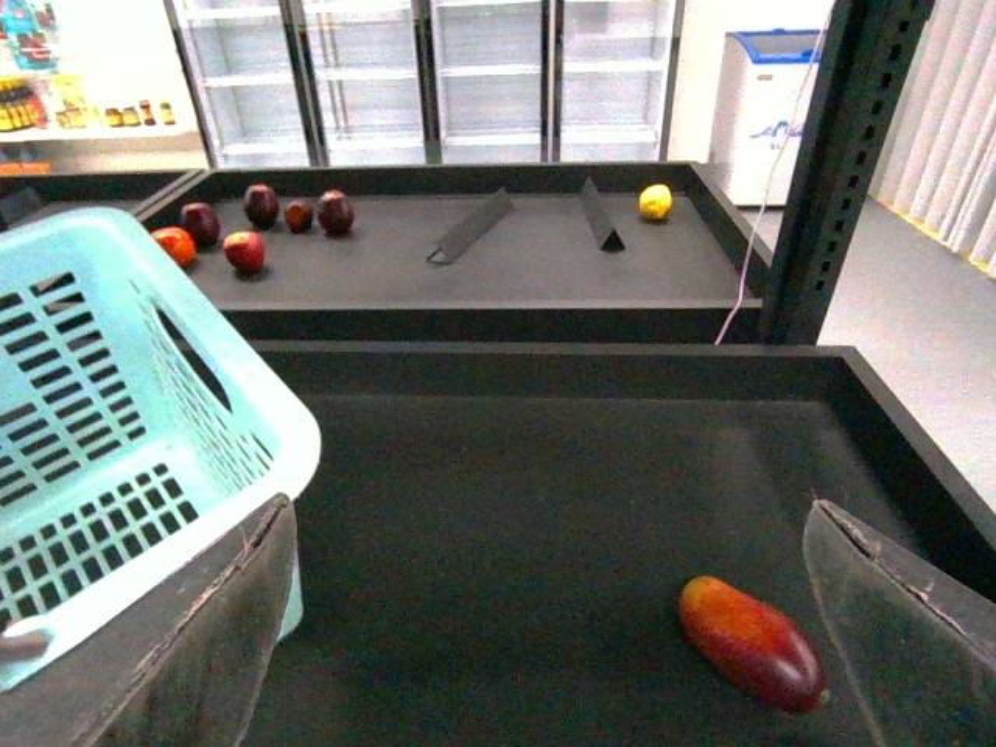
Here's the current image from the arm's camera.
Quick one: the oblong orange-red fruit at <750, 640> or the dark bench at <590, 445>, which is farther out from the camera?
the dark bench
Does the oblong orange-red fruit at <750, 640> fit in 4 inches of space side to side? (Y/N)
Y
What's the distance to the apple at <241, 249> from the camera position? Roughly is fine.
46 inches
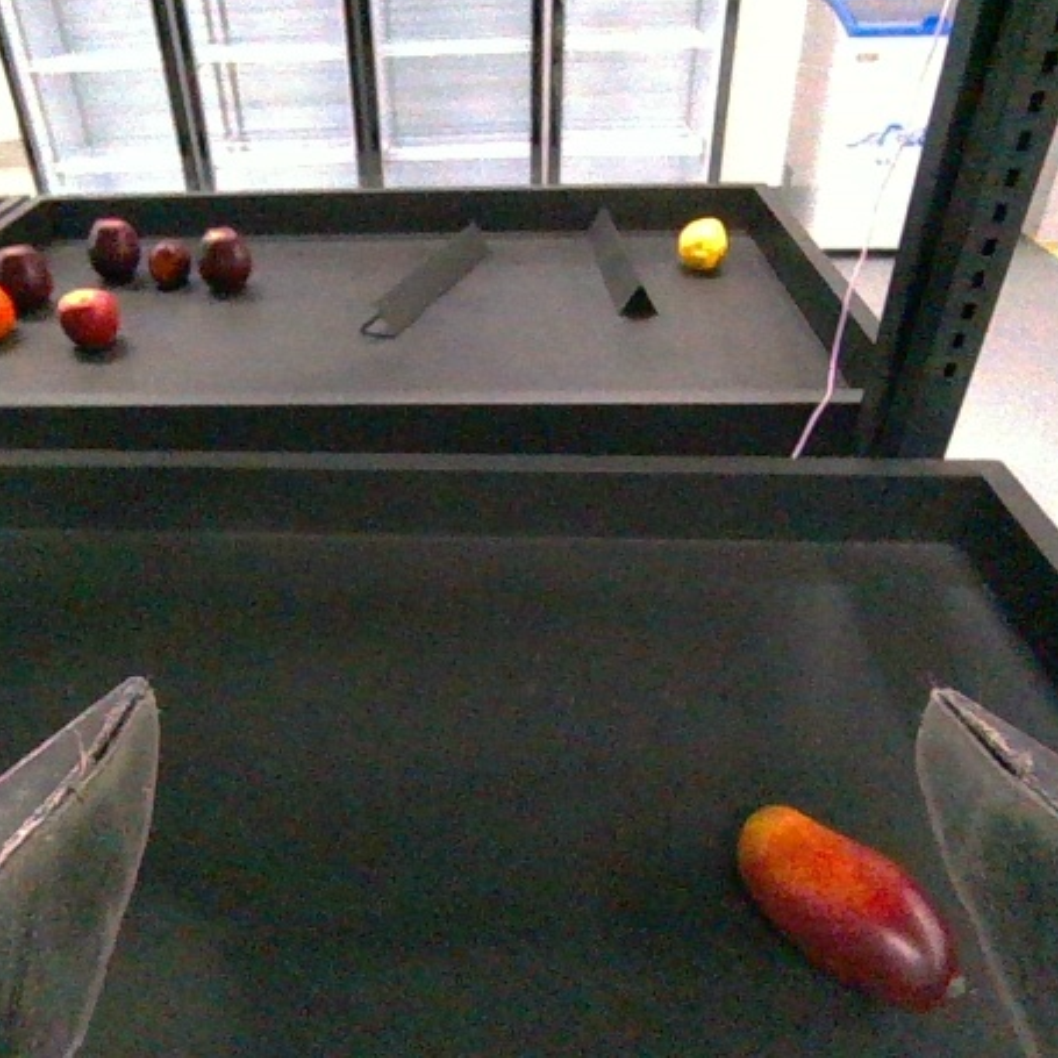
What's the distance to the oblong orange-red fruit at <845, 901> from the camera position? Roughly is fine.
18 inches
